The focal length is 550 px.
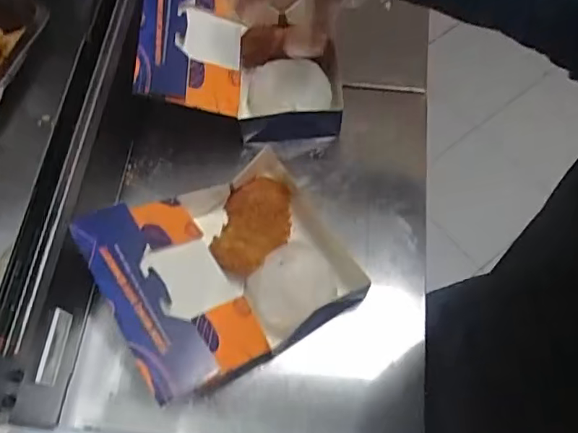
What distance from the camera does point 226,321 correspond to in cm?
46.6

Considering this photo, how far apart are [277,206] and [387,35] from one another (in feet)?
0.665

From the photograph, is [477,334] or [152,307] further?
[477,334]

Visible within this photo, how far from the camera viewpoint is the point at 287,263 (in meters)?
0.510

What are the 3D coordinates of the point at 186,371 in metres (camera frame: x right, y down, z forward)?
(-0.081, 0.122, 0.430)

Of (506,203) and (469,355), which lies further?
(506,203)

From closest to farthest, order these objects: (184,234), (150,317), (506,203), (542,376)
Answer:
1. (150,317)
2. (184,234)
3. (542,376)
4. (506,203)

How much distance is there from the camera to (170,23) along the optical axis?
0.538m

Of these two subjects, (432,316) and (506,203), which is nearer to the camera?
(432,316)

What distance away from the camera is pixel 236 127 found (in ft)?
1.928

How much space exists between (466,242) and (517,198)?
7.8 cm

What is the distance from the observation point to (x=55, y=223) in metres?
0.444

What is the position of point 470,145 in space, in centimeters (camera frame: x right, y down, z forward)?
(20.6, -8.1, 62.1)

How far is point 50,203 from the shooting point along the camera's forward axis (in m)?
0.454

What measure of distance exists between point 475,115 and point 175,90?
327 millimetres

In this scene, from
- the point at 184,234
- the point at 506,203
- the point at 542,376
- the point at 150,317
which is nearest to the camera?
the point at 150,317

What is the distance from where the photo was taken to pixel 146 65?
0.547 meters

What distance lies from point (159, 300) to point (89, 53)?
9.92 inches

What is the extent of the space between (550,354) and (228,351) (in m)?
0.327

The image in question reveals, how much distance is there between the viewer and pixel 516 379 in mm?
562

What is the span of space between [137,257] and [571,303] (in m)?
0.424

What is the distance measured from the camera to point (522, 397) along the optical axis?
0.561 metres

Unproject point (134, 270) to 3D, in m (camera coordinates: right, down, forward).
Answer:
(-0.130, 0.045, 0.457)
